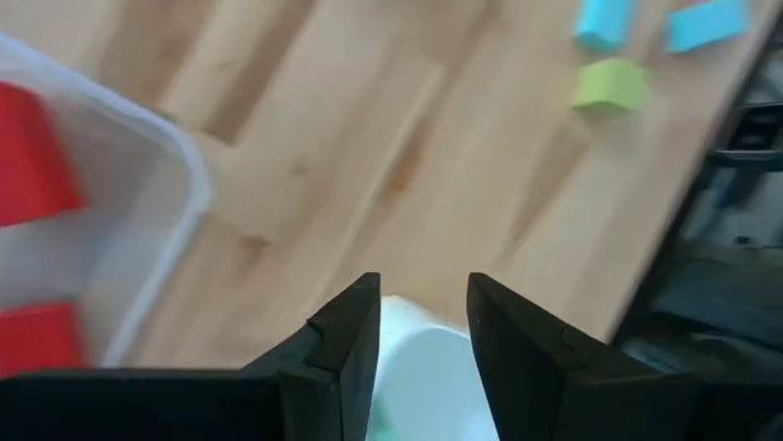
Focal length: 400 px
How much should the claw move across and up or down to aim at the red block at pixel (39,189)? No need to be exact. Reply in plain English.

17 centimeters to the left and 1 centimeter up in the end effector's frame.

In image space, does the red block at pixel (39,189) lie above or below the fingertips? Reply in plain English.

The red block at pixel (39,189) appears above the fingertips in the image.

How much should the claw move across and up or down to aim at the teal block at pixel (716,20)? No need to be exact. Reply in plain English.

23 centimeters to the right and 10 centimeters up in the end effector's frame.

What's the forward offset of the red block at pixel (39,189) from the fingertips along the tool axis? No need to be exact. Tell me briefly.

Looks like 8 centimeters.

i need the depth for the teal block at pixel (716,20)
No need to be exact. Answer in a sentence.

It's roughly 30 centimeters from the lens.

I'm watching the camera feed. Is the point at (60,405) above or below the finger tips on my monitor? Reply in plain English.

In the shot, the point at (60,405) is below the finger tips.

